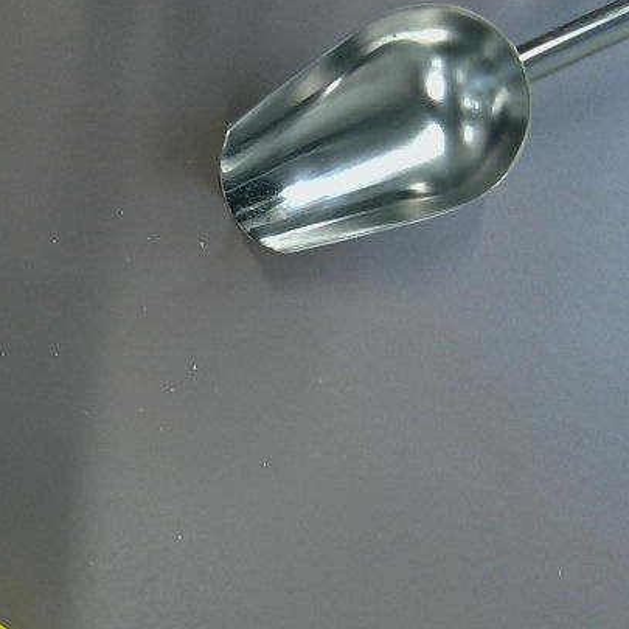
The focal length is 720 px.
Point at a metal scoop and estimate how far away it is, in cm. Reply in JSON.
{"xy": [398, 128], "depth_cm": 34.6}
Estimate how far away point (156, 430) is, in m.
0.364
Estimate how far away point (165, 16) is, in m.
0.369
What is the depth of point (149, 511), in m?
0.364
